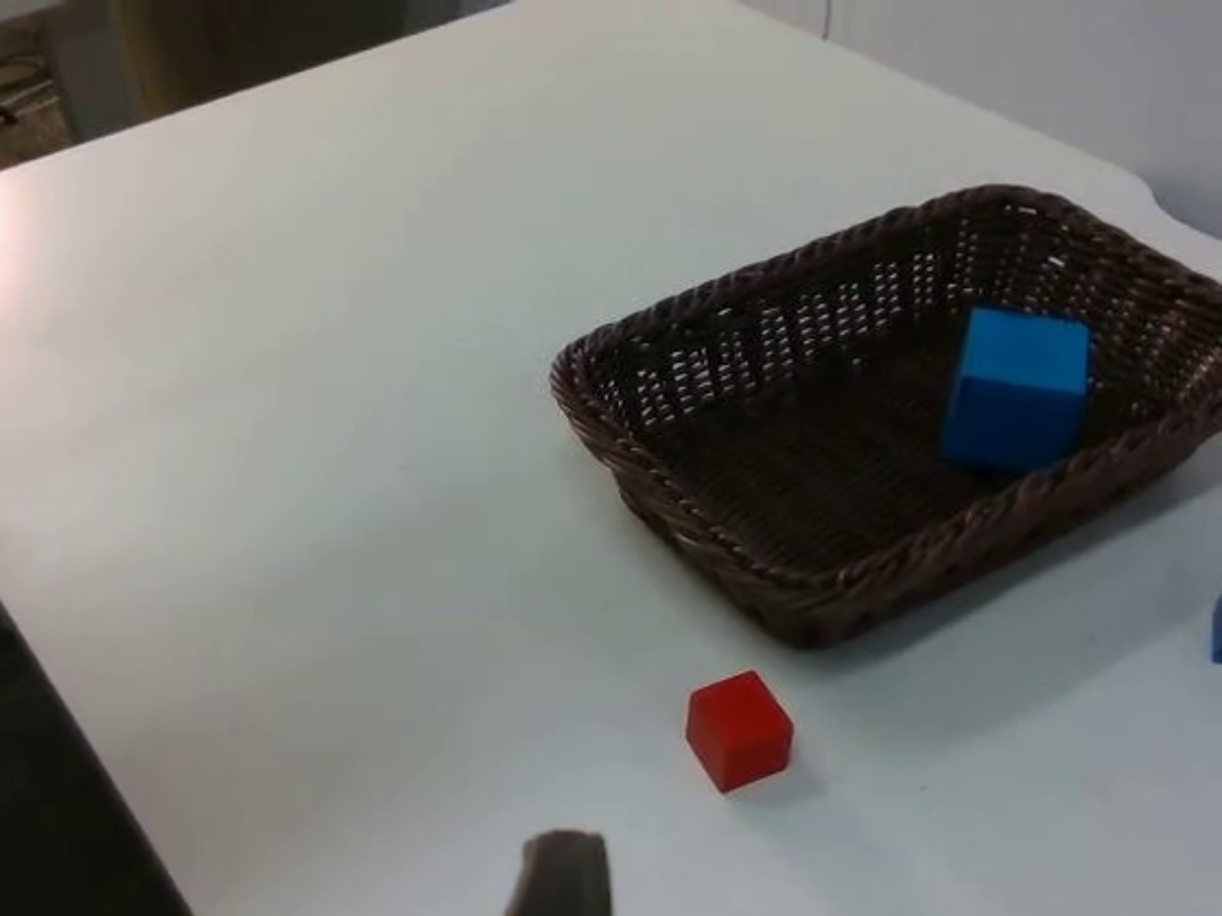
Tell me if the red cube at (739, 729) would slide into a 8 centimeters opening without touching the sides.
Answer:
yes
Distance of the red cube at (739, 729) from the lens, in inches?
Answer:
19.3
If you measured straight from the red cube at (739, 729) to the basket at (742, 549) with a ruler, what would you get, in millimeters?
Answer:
72
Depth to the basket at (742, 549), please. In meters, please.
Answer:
0.517
